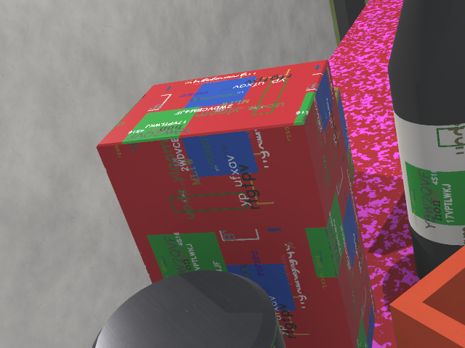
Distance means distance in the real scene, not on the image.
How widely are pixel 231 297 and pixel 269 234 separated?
42 millimetres

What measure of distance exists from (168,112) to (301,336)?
0.13m

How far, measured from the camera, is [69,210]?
660 mm

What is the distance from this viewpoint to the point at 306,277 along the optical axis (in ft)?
0.90

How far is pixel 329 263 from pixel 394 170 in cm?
24.7

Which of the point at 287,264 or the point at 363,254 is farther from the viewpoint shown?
the point at 363,254

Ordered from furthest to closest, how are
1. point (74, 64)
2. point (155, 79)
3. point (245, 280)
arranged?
1. point (155, 79)
2. point (74, 64)
3. point (245, 280)

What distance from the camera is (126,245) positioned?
0.75 m

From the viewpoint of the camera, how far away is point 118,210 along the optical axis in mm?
735

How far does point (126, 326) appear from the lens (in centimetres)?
23.7

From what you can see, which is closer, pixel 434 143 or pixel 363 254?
pixel 434 143

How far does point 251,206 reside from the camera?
0.26 metres

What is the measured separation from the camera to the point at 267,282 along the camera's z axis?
0.928 feet

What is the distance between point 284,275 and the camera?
0.911 feet

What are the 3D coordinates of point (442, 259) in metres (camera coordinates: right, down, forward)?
(0.120, 0.049, 0.345)

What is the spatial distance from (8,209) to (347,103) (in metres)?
0.36

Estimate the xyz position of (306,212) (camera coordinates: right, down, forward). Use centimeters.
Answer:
(3.1, 1.6, 25.6)
